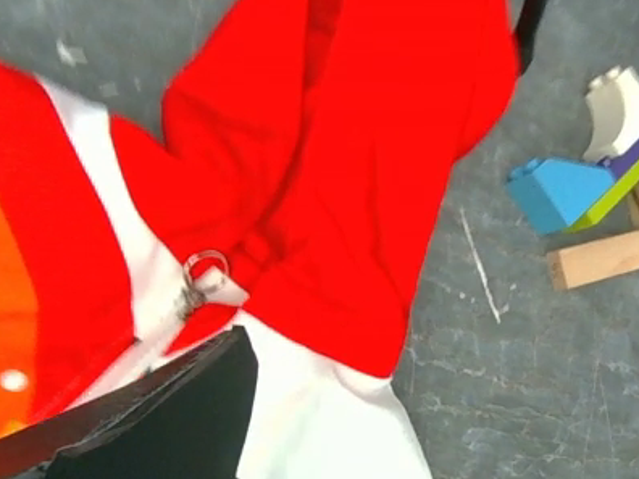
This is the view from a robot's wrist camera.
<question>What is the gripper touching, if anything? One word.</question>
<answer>Clothing</answer>
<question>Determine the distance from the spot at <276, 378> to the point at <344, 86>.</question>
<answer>14.3 centimeters.</answer>
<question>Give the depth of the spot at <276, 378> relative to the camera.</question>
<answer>32.4 centimeters.</answer>
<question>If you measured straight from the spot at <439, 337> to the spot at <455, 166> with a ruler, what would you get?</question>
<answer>10.1 centimeters.</answer>
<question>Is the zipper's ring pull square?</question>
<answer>No, it's round.</answer>
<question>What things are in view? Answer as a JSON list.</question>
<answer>["red, white and orange garment", "zipper with ring pull", "blue toy block", "white toy block", "green toy block", "purple toy block", "wooden block", "dark gripper finger", "grey surface"]</answer>
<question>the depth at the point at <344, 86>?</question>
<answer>34.8 centimeters.</answer>
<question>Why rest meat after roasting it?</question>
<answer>Resting lets the juices settle back into the meat, so less runs out when it's cut.</answer>
